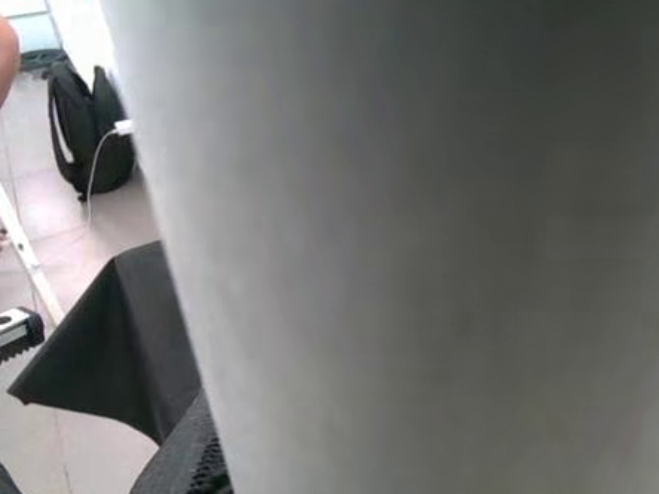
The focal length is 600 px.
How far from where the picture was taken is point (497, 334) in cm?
4.5

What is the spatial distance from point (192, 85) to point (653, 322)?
0.040 m

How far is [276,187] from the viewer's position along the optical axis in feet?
0.148

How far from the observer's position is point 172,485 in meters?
0.063

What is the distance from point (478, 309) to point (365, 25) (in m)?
0.021

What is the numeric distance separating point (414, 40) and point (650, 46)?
1.5cm

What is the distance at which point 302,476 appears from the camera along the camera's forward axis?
0.186ft

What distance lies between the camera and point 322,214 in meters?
0.044

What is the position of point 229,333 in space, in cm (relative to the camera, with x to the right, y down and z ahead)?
(-0.9, 0.8, 5.4)

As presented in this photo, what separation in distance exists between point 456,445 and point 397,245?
1.9cm

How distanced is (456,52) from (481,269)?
1.5cm

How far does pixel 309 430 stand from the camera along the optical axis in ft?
0.177

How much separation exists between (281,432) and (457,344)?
0.020 meters

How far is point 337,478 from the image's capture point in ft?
0.180

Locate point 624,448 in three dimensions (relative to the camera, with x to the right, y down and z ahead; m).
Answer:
(0.027, 0.018, 0.052)

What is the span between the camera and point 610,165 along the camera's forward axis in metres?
0.040

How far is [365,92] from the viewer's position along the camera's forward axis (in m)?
0.040

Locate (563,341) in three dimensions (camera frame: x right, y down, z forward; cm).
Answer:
(1.8, 0.7, 4.5)
